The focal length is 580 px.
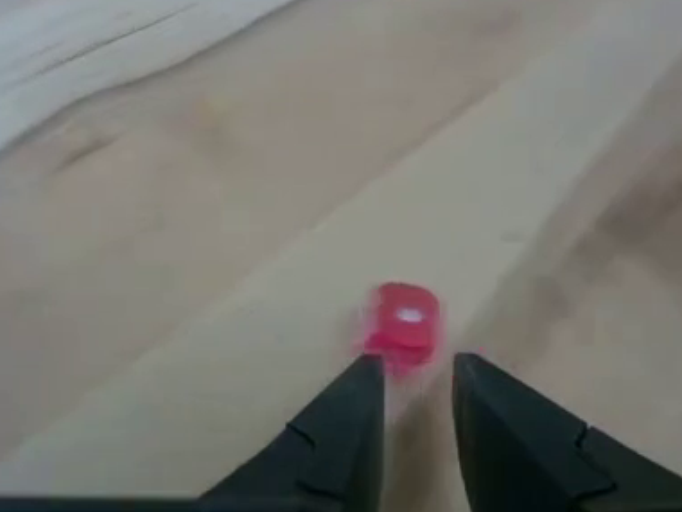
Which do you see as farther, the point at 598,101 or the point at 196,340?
the point at 598,101

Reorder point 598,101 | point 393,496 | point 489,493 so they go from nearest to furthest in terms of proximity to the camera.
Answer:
point 489,493 → point 393,496 → point 598,101

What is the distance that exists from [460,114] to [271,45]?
0.053m

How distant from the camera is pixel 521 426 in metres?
0.074

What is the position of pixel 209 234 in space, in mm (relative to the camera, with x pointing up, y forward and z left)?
(5, 126, 28)

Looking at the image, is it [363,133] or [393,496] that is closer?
[393,496]

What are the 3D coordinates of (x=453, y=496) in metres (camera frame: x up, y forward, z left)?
(-0.046, 0.110, -0.022)

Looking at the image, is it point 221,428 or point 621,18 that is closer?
point 221,428

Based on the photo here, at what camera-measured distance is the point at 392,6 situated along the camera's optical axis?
16.9cm

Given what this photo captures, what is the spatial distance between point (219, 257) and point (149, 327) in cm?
2.0

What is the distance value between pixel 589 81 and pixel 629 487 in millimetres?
142

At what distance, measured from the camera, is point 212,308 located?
119 millimetres

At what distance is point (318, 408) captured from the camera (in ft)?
0.263

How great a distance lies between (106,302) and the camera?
0.116 m

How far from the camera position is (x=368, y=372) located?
9.5 cm

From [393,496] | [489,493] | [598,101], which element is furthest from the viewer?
[598,101]

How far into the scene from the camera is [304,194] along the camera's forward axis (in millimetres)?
135

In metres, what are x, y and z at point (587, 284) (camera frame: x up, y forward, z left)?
(-0.007, 0.137, -0.059)

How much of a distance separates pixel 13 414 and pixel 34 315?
0.019m

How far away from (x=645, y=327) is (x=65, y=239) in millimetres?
131

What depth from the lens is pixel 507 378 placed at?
9.2 centimetres

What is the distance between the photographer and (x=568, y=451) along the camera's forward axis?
6.7 centimetres

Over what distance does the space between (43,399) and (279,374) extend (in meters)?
0.042
